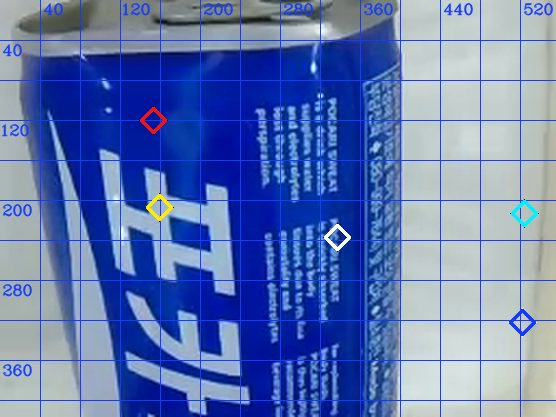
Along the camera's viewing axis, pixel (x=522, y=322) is 0.271 m out.
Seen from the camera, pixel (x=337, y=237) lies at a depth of 0.093 m.
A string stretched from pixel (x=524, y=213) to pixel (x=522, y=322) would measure 0.041 m.
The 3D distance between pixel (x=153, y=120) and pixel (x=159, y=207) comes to 0.010 m.
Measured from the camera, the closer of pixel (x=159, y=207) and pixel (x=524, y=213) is pixel (x=159, y=207).
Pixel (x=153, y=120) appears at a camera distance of 0.083 m.
